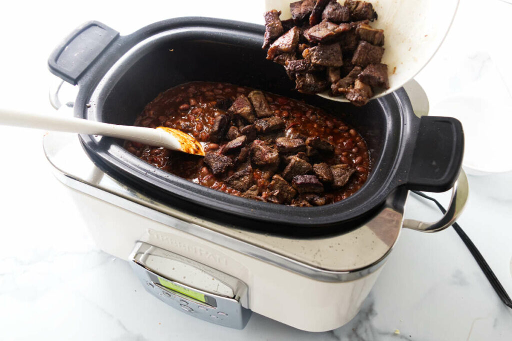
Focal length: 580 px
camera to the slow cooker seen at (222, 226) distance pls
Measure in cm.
roughly 50.5 centimeters
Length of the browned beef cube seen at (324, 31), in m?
roughly 0.044 meters
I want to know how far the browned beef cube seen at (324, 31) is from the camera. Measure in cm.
roughly 53.2 centimeters
